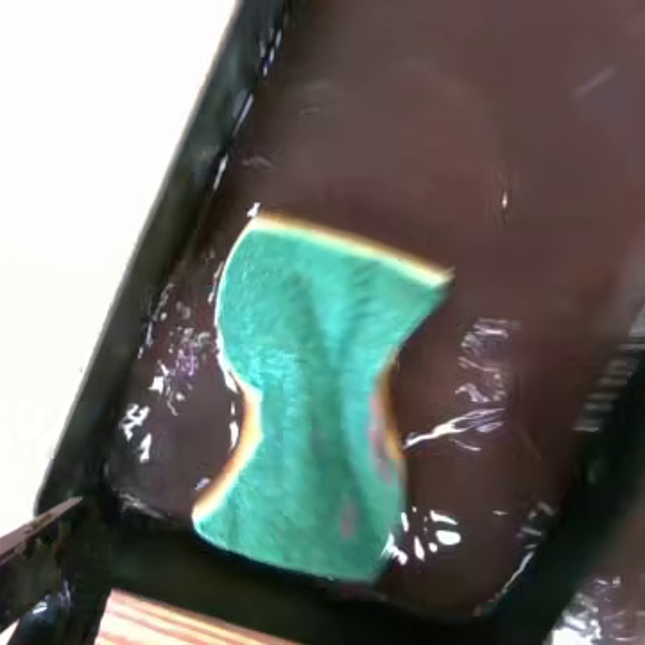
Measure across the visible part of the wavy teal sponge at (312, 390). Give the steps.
Real size ≈ 11.6 cm
Edges: (278, 566), (343, 235)
Apparent size = √((343 − 278)² + (566 − 235)²) = 337 px
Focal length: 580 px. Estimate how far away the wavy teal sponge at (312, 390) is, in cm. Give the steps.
Depth = focal length × real size / apparent size = 580 × 11.6 / 337 = 20.0 cm
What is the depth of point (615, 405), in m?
0.236
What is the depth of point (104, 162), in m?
0.192
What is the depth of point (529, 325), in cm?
22.3
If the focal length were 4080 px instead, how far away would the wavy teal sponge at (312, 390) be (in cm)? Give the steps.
Depth = focal length × real size / apparent size = 4080 × 11.6 / 337 = 140.4 cm
